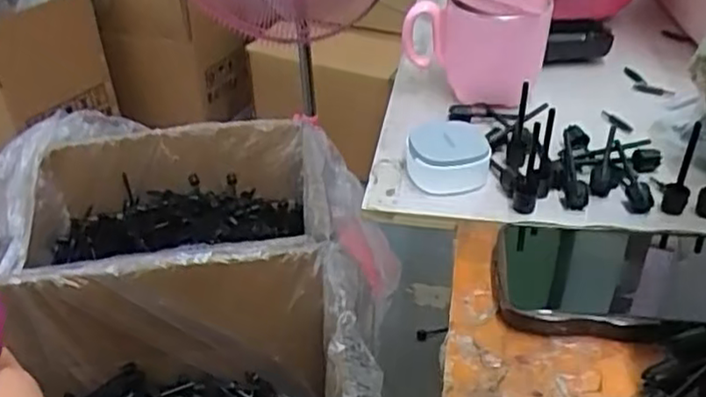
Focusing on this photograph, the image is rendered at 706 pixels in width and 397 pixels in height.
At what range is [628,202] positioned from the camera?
1.471 feet

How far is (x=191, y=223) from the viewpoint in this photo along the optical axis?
1.038 meters

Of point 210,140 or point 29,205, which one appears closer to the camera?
point 29,205

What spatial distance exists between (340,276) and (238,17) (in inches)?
19.63

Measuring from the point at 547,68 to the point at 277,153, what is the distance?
0.565 m

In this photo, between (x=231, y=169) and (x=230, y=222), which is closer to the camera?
(x=230, y=222)

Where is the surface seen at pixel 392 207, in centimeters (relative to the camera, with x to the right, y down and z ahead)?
(2.6, 0.6, 45.0)

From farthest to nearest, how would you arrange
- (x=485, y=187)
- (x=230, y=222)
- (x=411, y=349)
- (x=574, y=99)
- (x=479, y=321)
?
(x=411, y=349) → (x=230, y=222) → (x=574, y=99) → (x=485, y=187) → (x=479, y=321)

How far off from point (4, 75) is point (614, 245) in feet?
5.563

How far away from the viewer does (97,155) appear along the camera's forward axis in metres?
1.101

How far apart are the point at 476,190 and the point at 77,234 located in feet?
2.730

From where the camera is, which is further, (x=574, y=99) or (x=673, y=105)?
(x=574, y=99)

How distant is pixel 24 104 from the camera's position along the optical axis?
1.741 m

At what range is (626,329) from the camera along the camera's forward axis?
343 mm

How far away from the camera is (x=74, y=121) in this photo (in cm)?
108.2

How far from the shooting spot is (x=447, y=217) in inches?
17.38

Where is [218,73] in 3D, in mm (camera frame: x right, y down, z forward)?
(-361, -336, 1821)

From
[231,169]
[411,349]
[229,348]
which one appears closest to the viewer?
[229,348]

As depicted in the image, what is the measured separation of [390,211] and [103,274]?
0.486 metres

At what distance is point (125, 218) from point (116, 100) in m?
0.849

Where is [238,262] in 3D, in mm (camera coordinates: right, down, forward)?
(-137, 76, 814)

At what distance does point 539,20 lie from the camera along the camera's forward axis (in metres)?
0.502

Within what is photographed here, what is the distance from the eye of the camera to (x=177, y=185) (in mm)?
1109
